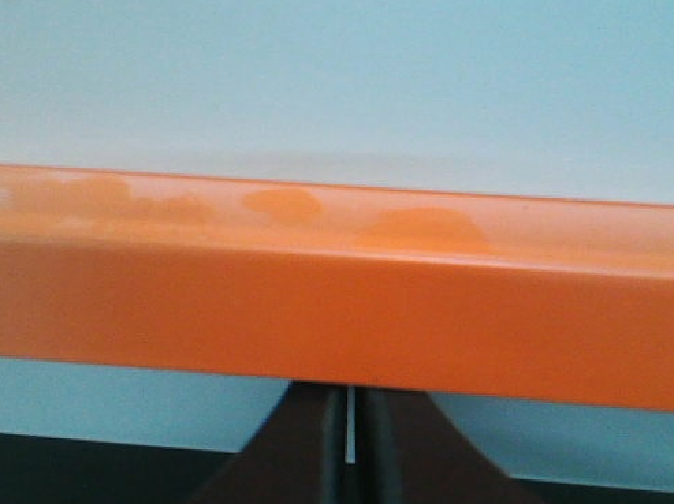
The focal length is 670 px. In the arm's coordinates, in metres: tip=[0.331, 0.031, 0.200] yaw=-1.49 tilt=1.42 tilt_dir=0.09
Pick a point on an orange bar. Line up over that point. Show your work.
Orange bar: at (588, 302)
Where the gripper would land: (347, 381)
Error right in the picture ≈ 0.031 m
Error up in the picture ≈ -0.020 m (measured in the arm's xy plane; from this camera angle, the point appears above the landing spot)
Picture right, in the arm's axes = (cos(yaw), sin(yaw)) = (cos(-1.49), sin(-1.49)) = (0.081, -0.997)
Picture up, in the arm's axes = (-sin(yaw), cos(yaw)) = (0.997, 0.081)
Move = error right * picture right + error up * picture up = 0.031 * (0.081, -0.997) + (-0.020) * (0.997, 0.081) = (-0.017, -0.033) m
New position = tip + move = (0.331, 0.031) + (-0.017, -0.033) = (0.314, -0.002) m
Distance to move = sqrt((-0.017)^2 + (-0.033)^2) = 0.037 m
Lined up before the move (within 0.02 m)? 0.037 >= 0.02, so no
